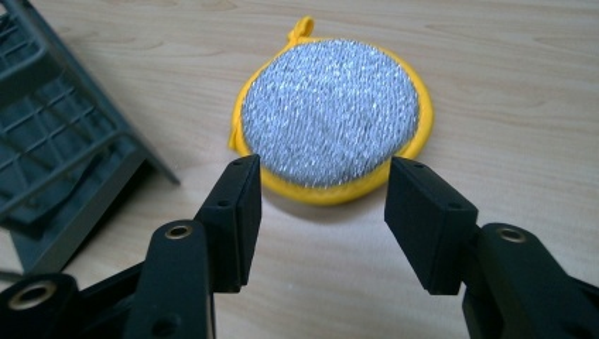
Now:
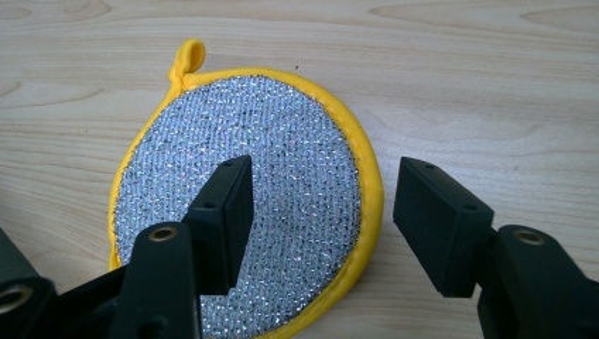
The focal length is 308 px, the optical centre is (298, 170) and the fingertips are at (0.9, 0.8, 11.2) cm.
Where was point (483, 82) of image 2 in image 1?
[505, 73]
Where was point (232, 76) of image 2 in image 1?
[336, 39]
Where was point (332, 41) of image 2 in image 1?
[398, 40]
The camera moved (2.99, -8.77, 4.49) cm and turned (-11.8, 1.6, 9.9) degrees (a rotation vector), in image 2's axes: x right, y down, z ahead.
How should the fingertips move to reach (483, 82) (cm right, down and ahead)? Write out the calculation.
Match in image 1: (505, 73)
Lens distortion: small
With the camera's turn undone = (505, 73) rotated by (11.8, -1.6, -9.9) degrees = (487, -38)
Shift in y = -38 - 82 = -120 px
Pixels from centre = -38 - 170 = -208 px
Depth = (focal length * move down - pixels from centre * move ahead) / shift = (308 * (-8.77) - (-208) * 4.49) / (-120) = (-2701.16 - (-933.92)) / (-120) = -1767.24 / (-120) = 14.7 cm
Right of the camera = (x - centre x) * depth / focal length = (483 - 298) * 14.7 / 308 = 8.8 cm
Down from the camera = (y - centre y) * depth / focal length = (82 - 170) * 14.7 / 308 = -4.2 cm
Offset = (right, down, depth) - fingertips = (8.8, -4.2, 14.7) - (0.9, 0.8, 11.2) = (7.9, -5.0, 3.5) cm
Between the fingers? no
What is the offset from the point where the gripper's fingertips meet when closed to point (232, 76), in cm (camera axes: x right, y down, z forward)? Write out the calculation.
Match in image 1: (336, 39)
Lens distortion: small
With the camera's turn undone = (336, 39) rotated by (11.8, -1.6, -9.9) degrees = (300, -48)
Shift in y = -48 - 76 = -124 px
Pixels from centre = -48 - 170 = -218 px
Depth = (focal length * move down - pixels from centre * move ahead) / shift = (308 * (-8.77) - (-218) * 4.49) / (-124) = (-2701.16 - (-978.82)) / (-124) = -1722.34 / (-124) = 13.9 cm
Right of the camera = (x - centre x) * depth / focal length = (232 - 298) * 13.9 / 308 = -3.0 cm
Down from the camera = (y - centre y) * depth / focal length = (76 - 170) * 13.9 / 308 = -4.2 cm
Offset = (right, down, depth) - fingertips = (-3.0, -4.2, 13.9) - (0.9, 0.8, 11.2) = (-3.9, -5.0, 2.7) cm
Between the fingers? no
